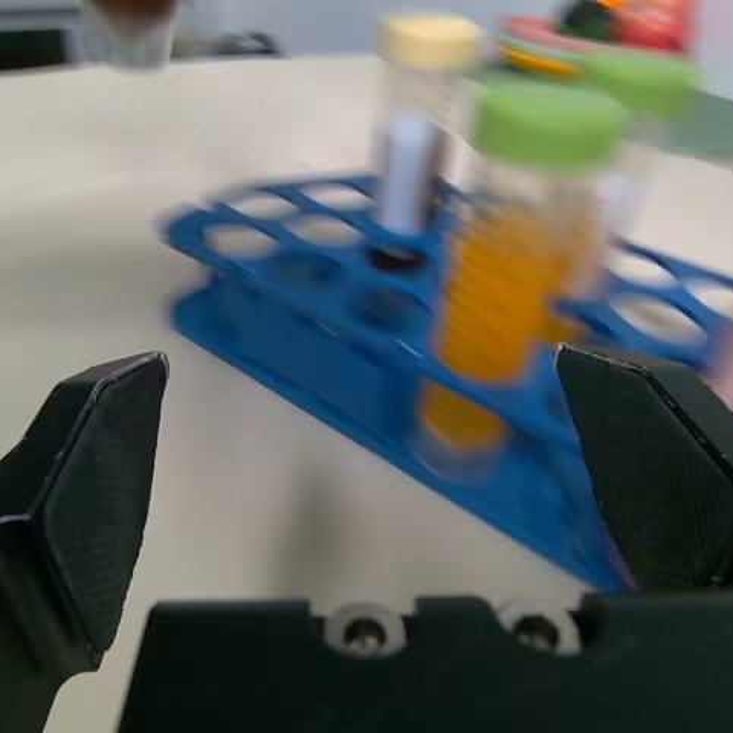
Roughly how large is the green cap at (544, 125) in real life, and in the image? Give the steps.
Actual span ~ 3.1 cm
Edge pixels: (478, 116), (619, 137)
Span in the image = sqrt((619 - 478)**2 + (137 - 116)**2) = 143 px
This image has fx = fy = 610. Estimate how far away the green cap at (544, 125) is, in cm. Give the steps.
Depth = focal length * actual span / span in the image = 610 * 3.1 / 143 = 13.2 cm
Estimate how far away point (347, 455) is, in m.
0.201
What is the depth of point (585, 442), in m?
0.095
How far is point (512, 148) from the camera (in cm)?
13.2
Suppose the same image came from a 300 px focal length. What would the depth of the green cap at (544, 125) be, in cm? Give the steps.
Depth = focal length * actual span / span in the image = 300 * 3.1 / 143 = 6.5 cm
